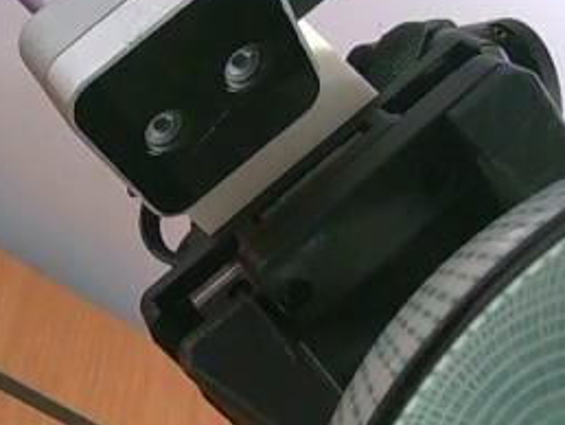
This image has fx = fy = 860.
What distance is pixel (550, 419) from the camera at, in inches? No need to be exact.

Approximately 5 inches

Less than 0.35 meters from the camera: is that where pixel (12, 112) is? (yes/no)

No

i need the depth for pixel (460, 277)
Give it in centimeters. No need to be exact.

Approximately 8 centimeters

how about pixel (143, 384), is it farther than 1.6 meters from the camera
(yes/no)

No

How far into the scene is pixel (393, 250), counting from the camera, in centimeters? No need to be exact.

Approximately 19 centimeters

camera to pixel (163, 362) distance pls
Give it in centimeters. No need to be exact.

Approximately 78 centimeters

